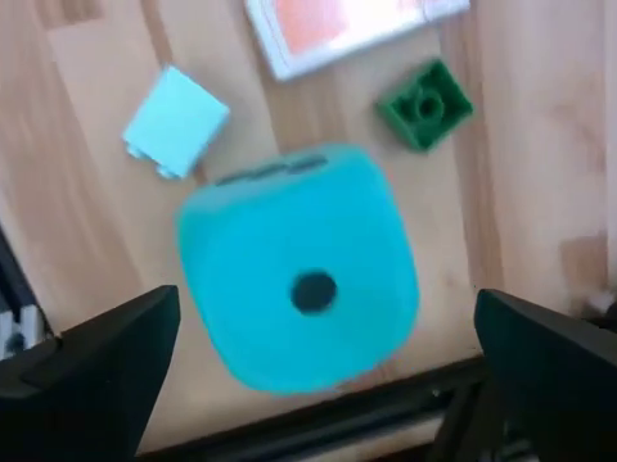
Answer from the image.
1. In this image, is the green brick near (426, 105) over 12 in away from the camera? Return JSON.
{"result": false}
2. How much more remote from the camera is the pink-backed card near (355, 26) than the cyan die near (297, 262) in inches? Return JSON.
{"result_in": 1.6}
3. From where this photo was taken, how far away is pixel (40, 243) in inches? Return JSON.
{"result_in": 8.0}
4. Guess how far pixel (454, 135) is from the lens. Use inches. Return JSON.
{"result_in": 8.8}
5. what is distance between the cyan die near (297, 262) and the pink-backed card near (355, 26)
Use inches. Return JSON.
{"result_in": 4.3}
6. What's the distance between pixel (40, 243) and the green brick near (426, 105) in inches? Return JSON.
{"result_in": 7.9}
